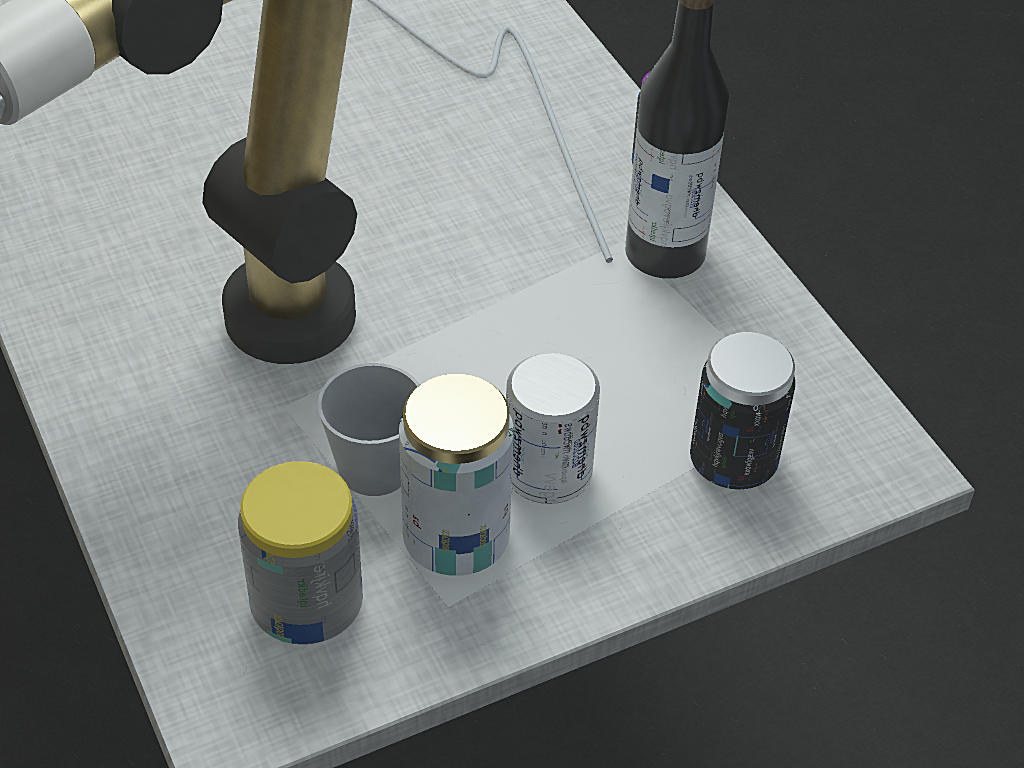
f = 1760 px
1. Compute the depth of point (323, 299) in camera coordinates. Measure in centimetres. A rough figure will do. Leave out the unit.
155
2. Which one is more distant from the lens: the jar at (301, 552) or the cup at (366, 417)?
cup
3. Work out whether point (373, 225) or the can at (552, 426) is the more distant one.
point (373, 225)
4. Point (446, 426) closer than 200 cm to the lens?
Yep.
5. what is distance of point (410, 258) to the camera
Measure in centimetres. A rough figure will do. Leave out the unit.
164
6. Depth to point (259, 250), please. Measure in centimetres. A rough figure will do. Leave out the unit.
144
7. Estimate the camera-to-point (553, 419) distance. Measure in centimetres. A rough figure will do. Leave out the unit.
137
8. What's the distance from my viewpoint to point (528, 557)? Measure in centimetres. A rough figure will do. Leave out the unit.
141
